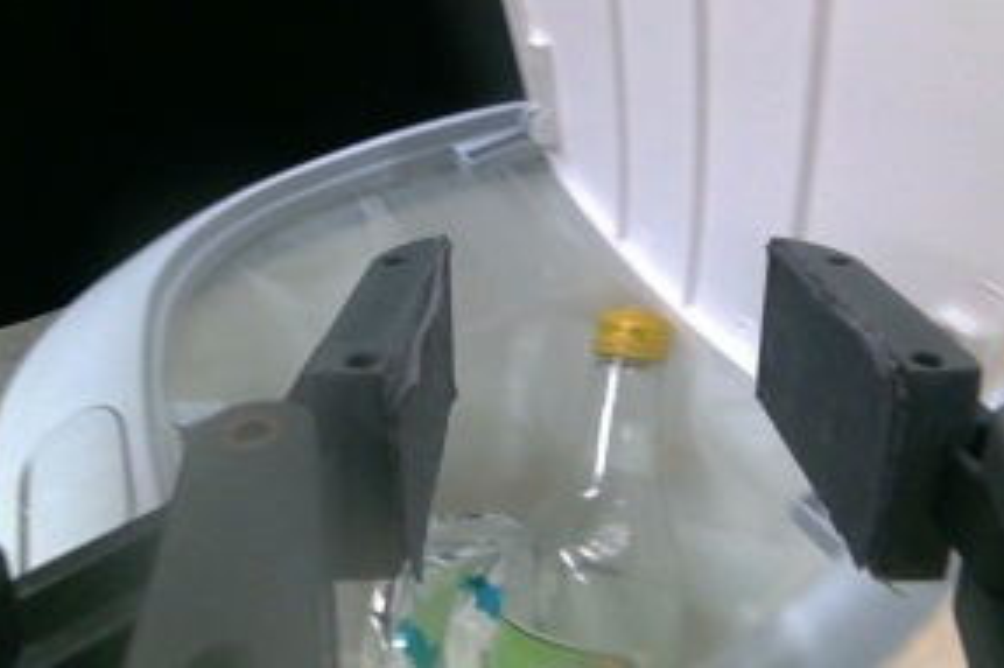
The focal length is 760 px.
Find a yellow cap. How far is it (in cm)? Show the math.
Pixel: (634, 337)
Edge pixels: (596, 334), (669, 334)
Size in pixels = 669 − 596 = 73 px
Actual size ≈ 2.7 cm
Depth = focal length × actual size ÷ size in pixels = 760 × 2.7 ÷ 73 = 28.1 cm
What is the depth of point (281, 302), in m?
0.235
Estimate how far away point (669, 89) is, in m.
0.193
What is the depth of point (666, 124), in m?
0.200
